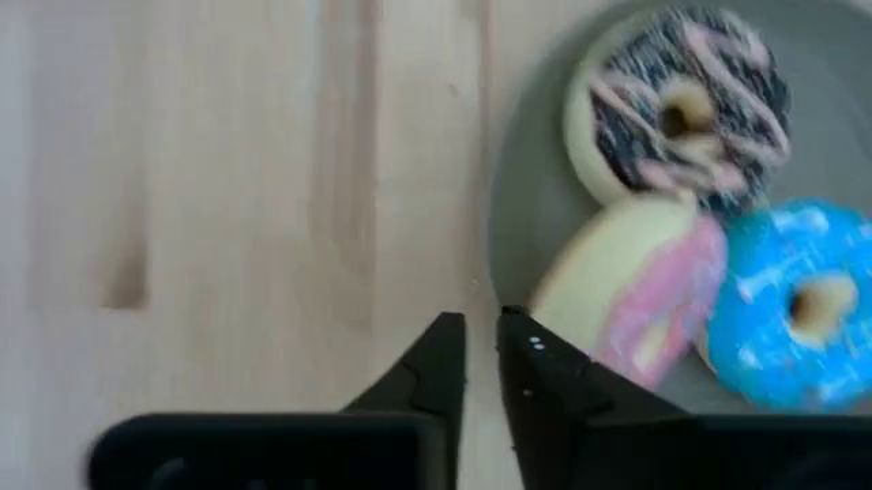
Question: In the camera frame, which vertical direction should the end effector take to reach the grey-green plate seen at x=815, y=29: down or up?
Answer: Up

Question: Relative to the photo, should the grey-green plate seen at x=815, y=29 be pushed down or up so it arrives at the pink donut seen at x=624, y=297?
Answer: Down

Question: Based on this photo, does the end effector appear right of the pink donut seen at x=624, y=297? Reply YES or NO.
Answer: NO

